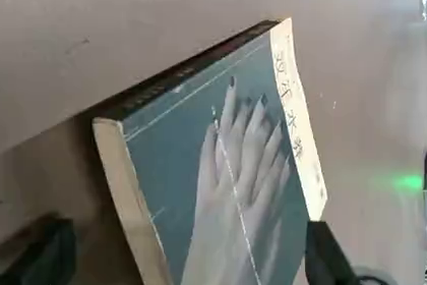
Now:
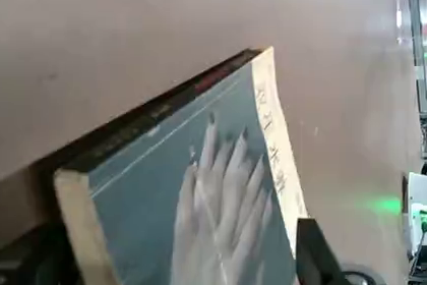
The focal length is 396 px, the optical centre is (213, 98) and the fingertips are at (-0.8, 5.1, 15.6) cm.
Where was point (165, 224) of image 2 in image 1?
[189, 174]
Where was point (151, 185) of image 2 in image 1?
[177, 137]
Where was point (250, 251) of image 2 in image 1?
[268, 207]
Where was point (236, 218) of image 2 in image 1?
[255, 175]
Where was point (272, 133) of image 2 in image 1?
[290, 101]
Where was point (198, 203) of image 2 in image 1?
[219, 157]
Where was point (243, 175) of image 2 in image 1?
[261, 137]
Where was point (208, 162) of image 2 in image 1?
[229, 121]
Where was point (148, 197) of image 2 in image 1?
[174, 148]
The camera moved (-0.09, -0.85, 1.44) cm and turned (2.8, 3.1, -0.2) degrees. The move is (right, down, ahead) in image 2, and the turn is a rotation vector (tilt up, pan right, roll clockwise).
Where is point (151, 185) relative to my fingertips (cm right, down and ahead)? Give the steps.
Match in image 1: (177, 137)
Lens distortion: small
Without the rotation = (177, 137) rotated by (-2.8, -3.1, 0.2) degrees = (155, 157)
Disparity in y = 157 - 185 = -28 px
Pixels from centre = 157 - 98 = 59 px
Depth = (focal length × move down - pixels from centre × move ahead) / disparity = (396 × (-0.85) - 59 × 1.44) / (-28) = (-336.6 - 84.96) / (-28) = -421.56 / (-28) = 15.1 cm
Right of the camera = (x - centre x) × depth / focal length = (151 - 213) × 15.1 / 396 = -2.4 cm
Down from the camera = (y - centre y) × depth / focal length = (185 - 98) × 15.1 / 396 = 3.3 cm
From the fingertips = (right, down, depth) - fingertips = (-2.4, 3.3, 15.1) - (-0.8, 5.1, 15.6) = (-1.6, -1.8, -0.5) cm
If I closed now, would that point be between the fingertips? maybe
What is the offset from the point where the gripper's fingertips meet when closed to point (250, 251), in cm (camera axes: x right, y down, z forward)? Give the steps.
Match in image 1: (268, 207)
Lens distortion: small
Without the rotation = (268, 207) rotated by (-2.8, -3.1, 0.2) degrees = (247, 228)
Disparity in y = 228 - 251 = -23 px
Pixels from centre = 228 - 98 = 130 px
Depth = (focal length × move down - pixels from centre × move ahead) / disparity = (396 × (-0.85) - 130 × 1.44) / (-23) = (-336.6 - 187.2) / (-23) = -523.8 / (-23) = 22.8 cm
Right of the camera = (x - centre x) × depth / focal length = (250 - 213) × 22.8 / 396 = 2.1 cm
Down from the camera = (y - centre y) × depth / focal length = (251 - 98) × 22.8 / 396 = 8.8 cm
From the fingertips = (right, down, depth) - fingertips = (2.1, 8.8, 22.8) - (-0.8, 5.1, 15.6) = (2.9, 3.7, 7.2) cm
If I closed now, would that point be between the fingertips? no
